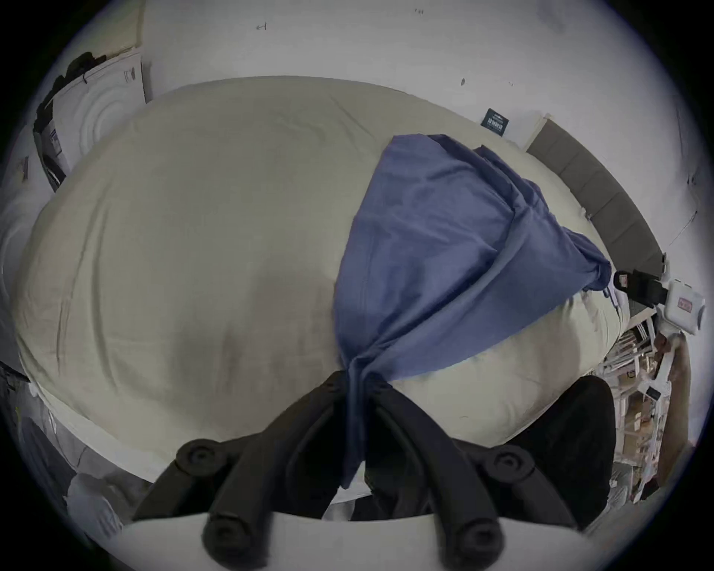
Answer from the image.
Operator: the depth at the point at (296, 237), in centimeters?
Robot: In this image, the depth of the point at (296, 237) is roughly 16.3cm.
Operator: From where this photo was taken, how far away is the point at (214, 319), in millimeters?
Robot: The camera sees the point at (214, 319) at a depth of 124mm.
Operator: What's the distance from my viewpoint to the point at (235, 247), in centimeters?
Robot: The camera is separated from the point at (235, 247) by 14.6cm.
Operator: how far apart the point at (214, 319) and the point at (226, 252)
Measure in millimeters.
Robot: Going straight from the point at (214, 319) to the point at (226, 252) covers 53mm.
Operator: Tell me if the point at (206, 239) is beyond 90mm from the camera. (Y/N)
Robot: Y.
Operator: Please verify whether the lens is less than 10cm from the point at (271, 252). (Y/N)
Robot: N.
